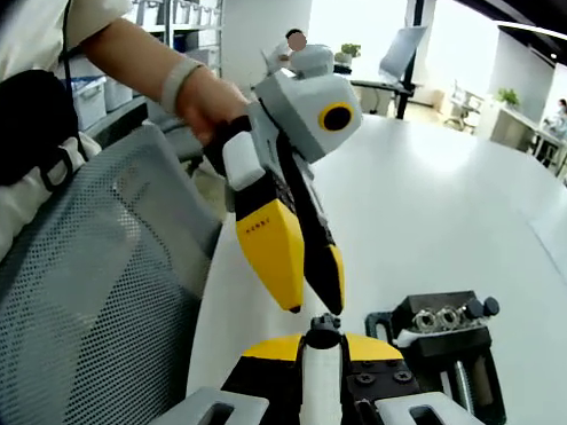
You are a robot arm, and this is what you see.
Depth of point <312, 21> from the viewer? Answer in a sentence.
Point <312, 21> appears at a camera distance of 312.1 centimetres.
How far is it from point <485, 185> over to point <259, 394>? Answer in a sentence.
The straight-line distance between point <485, 185> and point <259, 394> is 60.1 centimetres.
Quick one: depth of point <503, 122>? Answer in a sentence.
Looking through the camera, point <503, 122> is about 240.8 centimetres away.
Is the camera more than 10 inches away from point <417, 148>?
Yes
